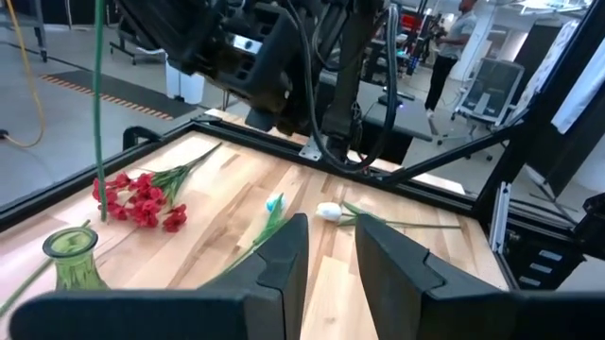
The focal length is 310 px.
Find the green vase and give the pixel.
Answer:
(72, 255)

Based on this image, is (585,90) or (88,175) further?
(585,90)

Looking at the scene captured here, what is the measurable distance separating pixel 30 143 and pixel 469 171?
3811 millimetres

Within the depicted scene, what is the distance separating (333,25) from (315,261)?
336mm

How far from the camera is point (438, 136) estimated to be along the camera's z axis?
12.935 ft

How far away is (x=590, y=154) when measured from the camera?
306.4cm

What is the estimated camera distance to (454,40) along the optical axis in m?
3.873

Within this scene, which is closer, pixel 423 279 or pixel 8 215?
pixel 423 279

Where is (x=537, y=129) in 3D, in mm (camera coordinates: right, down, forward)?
(447, -83, 583)

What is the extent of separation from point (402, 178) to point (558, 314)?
0.687 meters

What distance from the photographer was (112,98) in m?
2.820

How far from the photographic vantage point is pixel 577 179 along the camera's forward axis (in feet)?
10.585

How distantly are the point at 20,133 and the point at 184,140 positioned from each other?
210.3 cm

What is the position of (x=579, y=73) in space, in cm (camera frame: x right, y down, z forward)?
(47.8, -17.4, 52.9)

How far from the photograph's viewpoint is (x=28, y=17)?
126.49 inches

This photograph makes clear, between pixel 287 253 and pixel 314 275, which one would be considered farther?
pixel 314 275

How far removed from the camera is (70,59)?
344.5 cm

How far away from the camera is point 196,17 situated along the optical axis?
0.217m
